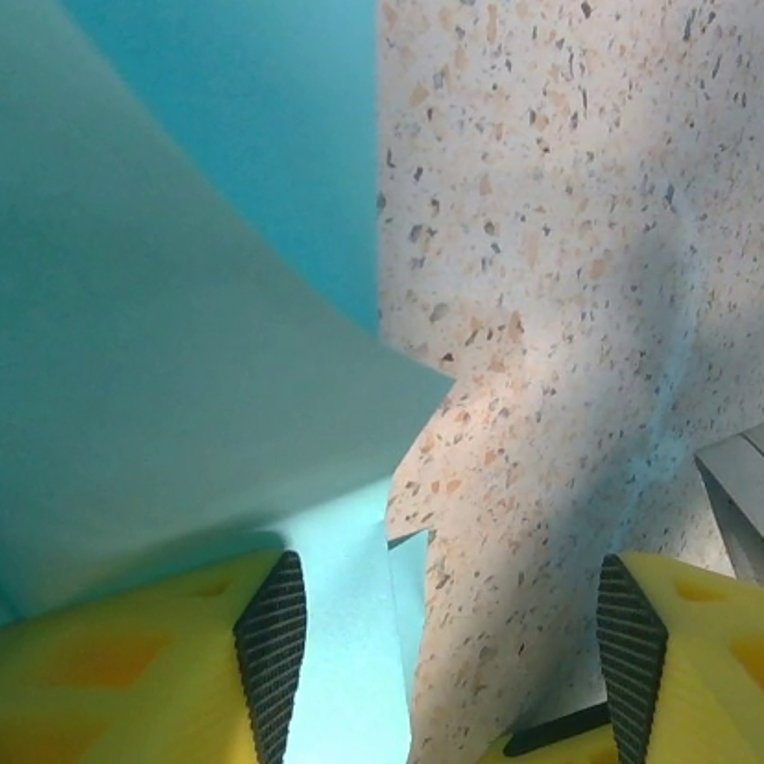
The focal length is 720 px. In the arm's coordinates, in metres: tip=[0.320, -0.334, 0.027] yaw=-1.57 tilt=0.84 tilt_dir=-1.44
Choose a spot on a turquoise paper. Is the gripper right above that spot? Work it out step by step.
Turquoise paper: at (126, 248)
Going straight down, the gripper lands at: (358, 525)
Error right in the picture: about -0.027 m
Error up in the picture: about 0.047 m
Picture right, in the arm's axes = (cos(yaw), sin(yaw)) = (cos(-1.57), sin(-1.57)) = (0.001, -1.000)
Picture up, in the arm's axes = (-sin(yaw), cos(yaw)) = (1.000, 0.001)
Move = error right * picture right + error up * picture up = -0.027 * (0.001, -1.000) + 0.047 * (1.000, 0.001) = (0.047, 0.027) m
New position = tip + move = (0.320, -0.334) + (0.047, 0.027) = (0.367, -0.307) m
Distance to move = sqrt(0.047^2 + 0.027^2) = 0.054 m
Lined up (within 0.02 m)? 0.054 >= 0.02, so no
